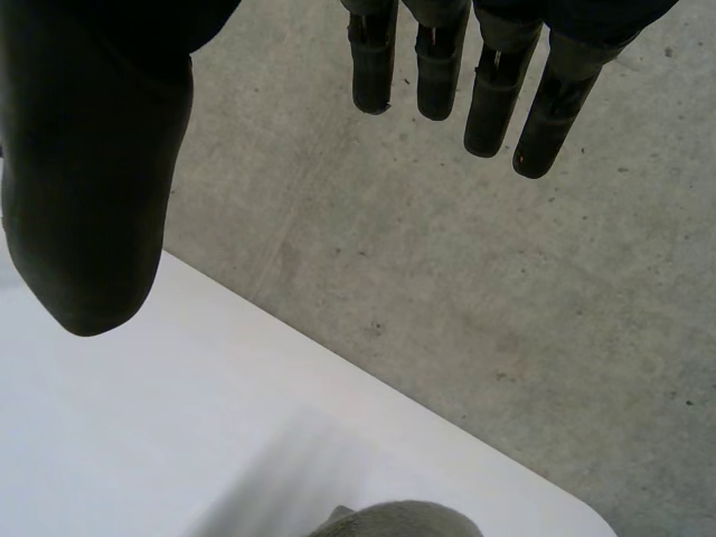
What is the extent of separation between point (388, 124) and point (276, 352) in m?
0.377

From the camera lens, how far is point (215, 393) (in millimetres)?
517

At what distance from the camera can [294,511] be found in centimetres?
43.3

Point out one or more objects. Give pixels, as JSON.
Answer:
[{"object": "towel", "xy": [397, 520]}]

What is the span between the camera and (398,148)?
659mm

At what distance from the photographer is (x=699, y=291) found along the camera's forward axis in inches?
23.06

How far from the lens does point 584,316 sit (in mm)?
627

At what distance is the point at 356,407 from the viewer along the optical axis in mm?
619

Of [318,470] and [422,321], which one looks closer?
[318,470]

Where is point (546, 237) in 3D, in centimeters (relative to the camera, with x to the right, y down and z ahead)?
(27.4, -3.9, 62.5)

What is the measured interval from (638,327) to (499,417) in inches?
9.35

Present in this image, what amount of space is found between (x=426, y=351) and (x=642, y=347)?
0.991 ft

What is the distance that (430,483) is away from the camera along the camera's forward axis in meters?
0.551

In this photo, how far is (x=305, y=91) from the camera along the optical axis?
681 mm

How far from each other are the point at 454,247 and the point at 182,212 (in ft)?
1.520

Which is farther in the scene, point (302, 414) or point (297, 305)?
point (297, 305)

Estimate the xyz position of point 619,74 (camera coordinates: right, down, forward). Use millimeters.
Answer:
(350, -251, 576)
